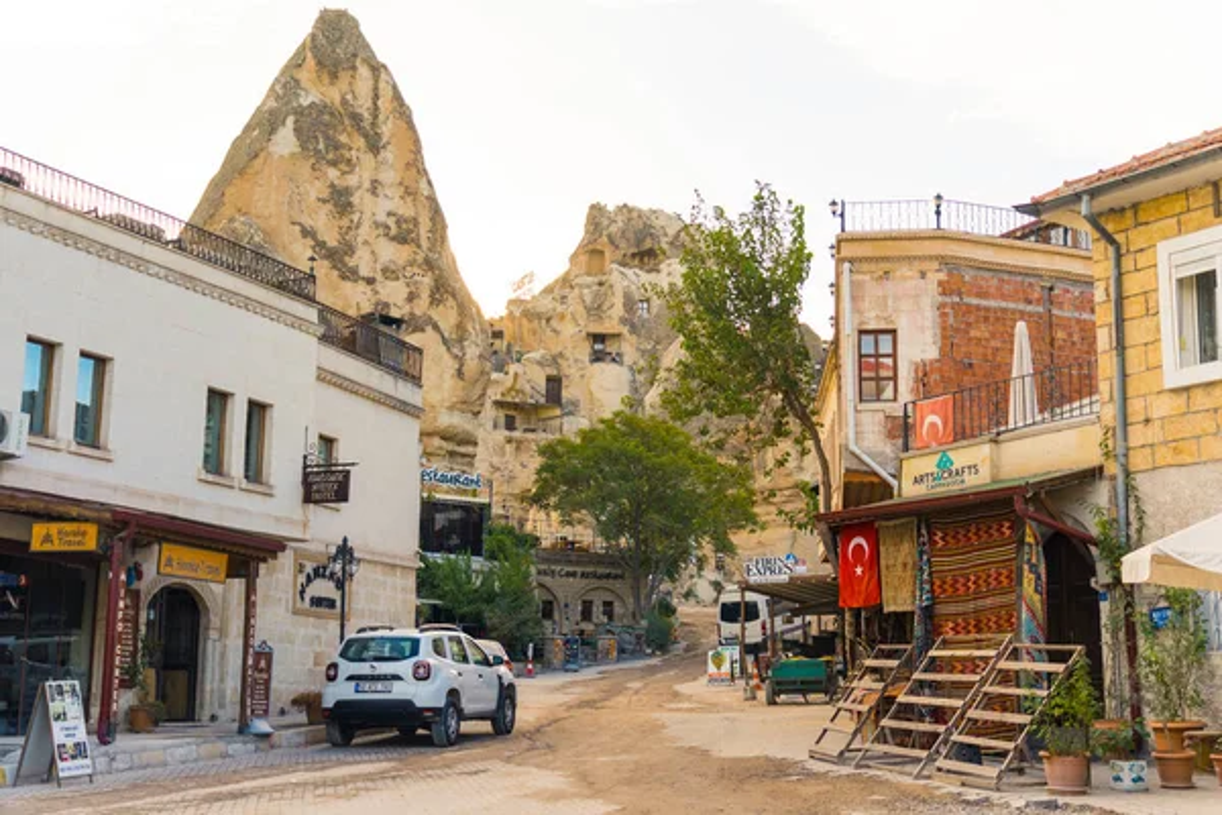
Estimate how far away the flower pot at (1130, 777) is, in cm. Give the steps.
Opposite edges: (1110, 775), (1147, 775)
Actual size ~ 34.5 cm
Size in pixels = 1147 - 1110 = 37 px
Focal length ~ 1300 px
Distance = focal length * actual size / size in pixels = 1300 * 34.5 / 37 = 1212.2 cm
